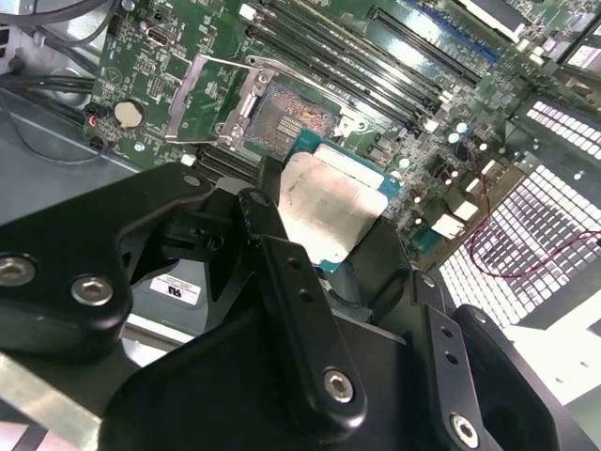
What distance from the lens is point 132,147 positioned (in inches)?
11.89

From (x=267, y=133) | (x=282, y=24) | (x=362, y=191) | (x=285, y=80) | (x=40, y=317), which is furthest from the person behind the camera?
(x=267, y=133)

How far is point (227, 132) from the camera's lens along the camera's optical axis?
0.290m

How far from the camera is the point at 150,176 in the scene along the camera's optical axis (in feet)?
0.326

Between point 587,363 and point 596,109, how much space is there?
40.7cm

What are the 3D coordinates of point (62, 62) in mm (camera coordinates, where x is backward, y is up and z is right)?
(-282, 123, -181)

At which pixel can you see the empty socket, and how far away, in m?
(281, 121), 0.286 m

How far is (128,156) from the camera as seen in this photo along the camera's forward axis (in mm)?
305

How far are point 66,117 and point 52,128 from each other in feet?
0.056

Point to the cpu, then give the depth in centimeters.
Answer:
[331,201], 14.8 centimeters

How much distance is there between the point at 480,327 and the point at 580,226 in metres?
0.155

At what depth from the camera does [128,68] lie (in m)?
0.268

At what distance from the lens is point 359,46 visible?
0.845 feet

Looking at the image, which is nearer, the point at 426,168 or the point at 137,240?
the point at 137,240

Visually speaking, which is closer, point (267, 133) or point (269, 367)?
point (269, 367)

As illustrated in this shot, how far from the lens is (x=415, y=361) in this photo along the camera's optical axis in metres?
0.088

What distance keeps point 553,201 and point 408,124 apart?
11.2 centimetres

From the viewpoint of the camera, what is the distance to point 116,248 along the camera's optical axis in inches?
2.88

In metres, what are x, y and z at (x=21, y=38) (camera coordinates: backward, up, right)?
(-0.273, 0.136, -0.206)
